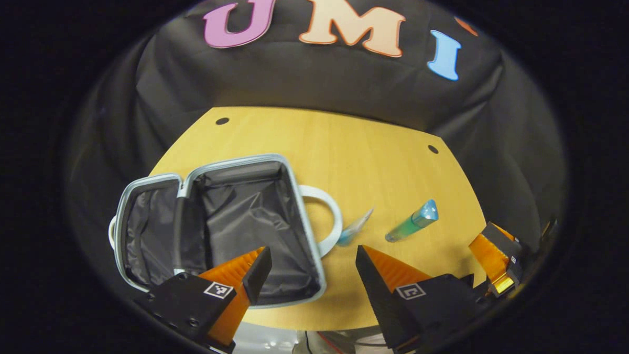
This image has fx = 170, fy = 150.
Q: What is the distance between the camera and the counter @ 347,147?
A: 496mm or so.
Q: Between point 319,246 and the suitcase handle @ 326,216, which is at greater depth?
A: The suitcase handle @ 326,216 lies farther out.
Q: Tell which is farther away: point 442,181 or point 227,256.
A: Farther: point 442,181
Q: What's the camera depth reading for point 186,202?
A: Approximately 247mm.
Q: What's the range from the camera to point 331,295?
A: It's roughly 222mm from the lens.
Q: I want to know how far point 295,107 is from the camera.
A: Its depth is about 613mm.
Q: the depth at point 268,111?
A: About 610mm from the camera.
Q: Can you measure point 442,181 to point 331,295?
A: Looks like 509mm.
